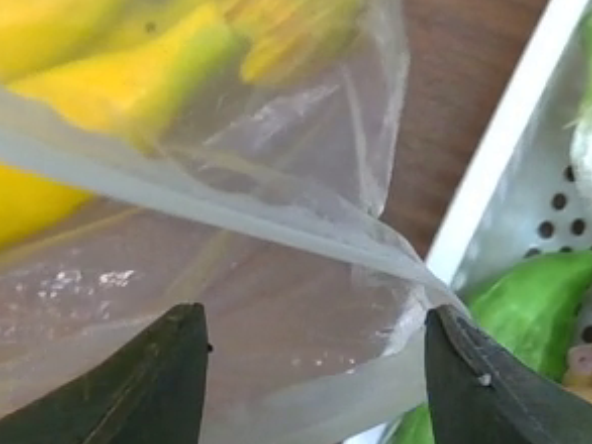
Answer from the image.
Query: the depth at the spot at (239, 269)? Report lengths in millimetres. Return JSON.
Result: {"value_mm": 322}
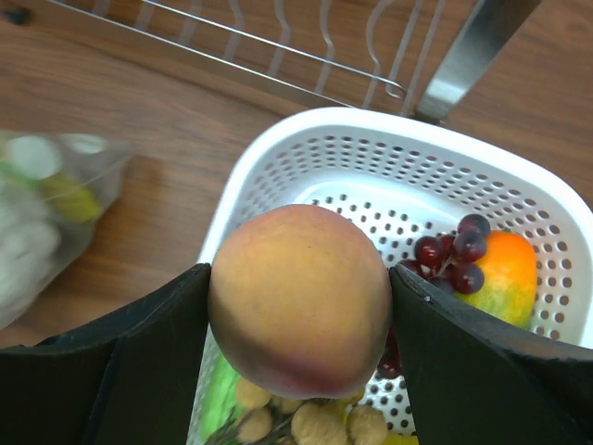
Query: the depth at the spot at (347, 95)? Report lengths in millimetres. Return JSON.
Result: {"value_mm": 319}
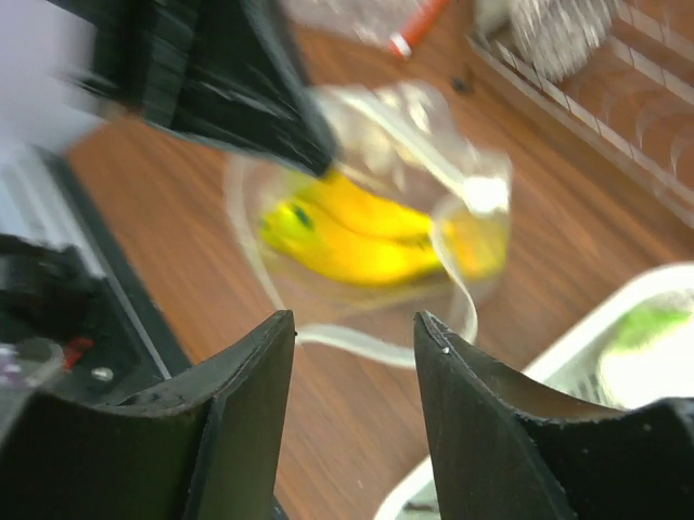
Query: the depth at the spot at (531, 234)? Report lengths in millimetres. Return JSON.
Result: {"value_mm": 422}
